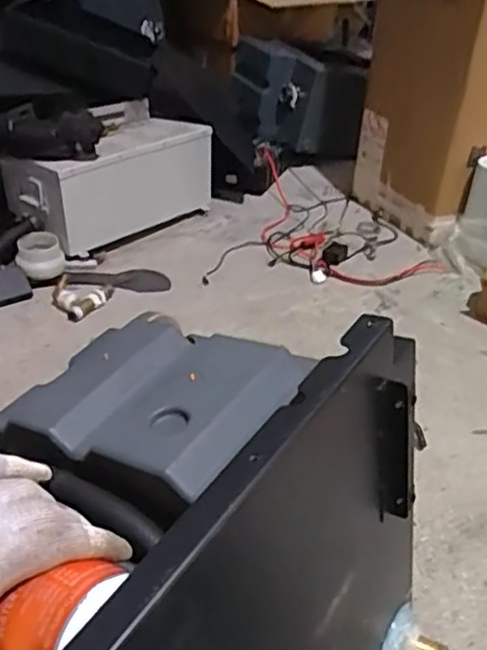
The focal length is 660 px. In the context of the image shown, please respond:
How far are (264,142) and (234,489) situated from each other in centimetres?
179.3

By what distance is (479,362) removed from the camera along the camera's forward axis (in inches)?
47.84

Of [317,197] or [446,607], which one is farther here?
[317,197]

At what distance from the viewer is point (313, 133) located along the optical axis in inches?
80.05

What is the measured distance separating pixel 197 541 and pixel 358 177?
1614 millimetres

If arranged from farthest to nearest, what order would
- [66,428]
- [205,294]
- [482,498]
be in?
[205,294] > [482,498] > [66,428]

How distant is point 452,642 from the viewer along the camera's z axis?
2.412 feet

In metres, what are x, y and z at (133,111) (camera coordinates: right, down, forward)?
(-0.272, -0.504, 1.679)

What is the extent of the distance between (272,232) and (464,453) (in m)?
0.80

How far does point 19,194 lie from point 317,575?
1267 mm

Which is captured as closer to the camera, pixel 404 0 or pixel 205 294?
pixel 205 294

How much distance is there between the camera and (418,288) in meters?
1.44

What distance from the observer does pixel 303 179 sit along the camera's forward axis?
6.630 feet

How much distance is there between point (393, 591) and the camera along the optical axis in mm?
621

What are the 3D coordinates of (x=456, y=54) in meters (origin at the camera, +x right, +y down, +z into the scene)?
(0.426, -0.535, 1.481)

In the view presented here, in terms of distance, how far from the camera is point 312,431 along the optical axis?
0.41 metres

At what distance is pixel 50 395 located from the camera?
462mm

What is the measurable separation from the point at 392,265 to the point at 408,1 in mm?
587

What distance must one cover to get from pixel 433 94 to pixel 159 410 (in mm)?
1357

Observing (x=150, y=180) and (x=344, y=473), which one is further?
(x=150, y=180)

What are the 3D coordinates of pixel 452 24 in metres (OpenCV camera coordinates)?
(0.418, -0.596, 1.489)

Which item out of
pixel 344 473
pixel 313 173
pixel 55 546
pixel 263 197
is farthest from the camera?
pixel 313 173

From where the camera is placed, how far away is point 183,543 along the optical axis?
1.026 feet
